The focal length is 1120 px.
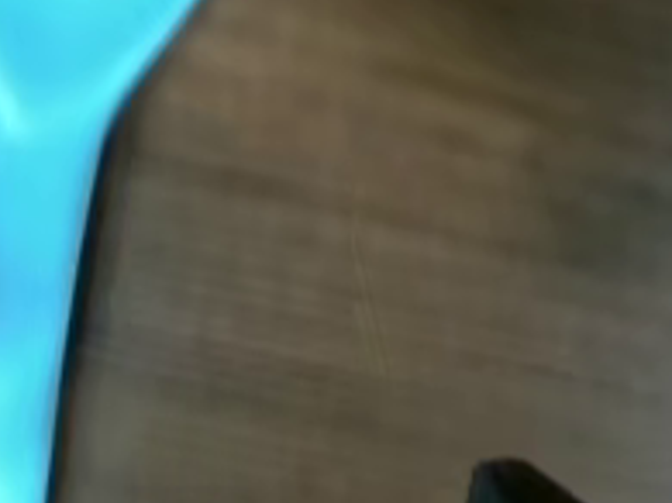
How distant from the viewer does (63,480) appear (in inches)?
5.11

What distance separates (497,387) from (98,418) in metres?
0.044

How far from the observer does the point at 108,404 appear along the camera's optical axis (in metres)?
0.125

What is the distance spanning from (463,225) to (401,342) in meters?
0.015

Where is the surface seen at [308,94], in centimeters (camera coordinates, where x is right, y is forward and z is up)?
(-0.3, 10.9, 1.5)

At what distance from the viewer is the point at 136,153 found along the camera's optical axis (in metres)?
0.110

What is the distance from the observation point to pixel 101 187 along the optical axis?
4.39 inches

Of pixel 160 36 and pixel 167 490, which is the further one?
pixel 167 490

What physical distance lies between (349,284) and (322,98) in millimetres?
21

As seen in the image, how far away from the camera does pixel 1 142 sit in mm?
103

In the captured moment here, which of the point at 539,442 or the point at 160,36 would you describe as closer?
the point at 160,36

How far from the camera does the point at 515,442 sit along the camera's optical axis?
0.132 meters

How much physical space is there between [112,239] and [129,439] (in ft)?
0.085

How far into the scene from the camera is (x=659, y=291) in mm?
124

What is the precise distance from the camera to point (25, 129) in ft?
0.333

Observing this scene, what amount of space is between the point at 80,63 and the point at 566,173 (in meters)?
0.049

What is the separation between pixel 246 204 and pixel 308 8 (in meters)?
0.021

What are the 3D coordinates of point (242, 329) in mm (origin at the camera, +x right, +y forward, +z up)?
(-10, 121, -8)

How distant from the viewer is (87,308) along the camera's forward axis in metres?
0.118

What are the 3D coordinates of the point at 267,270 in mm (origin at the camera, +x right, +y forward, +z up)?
(-8, 118, -2)
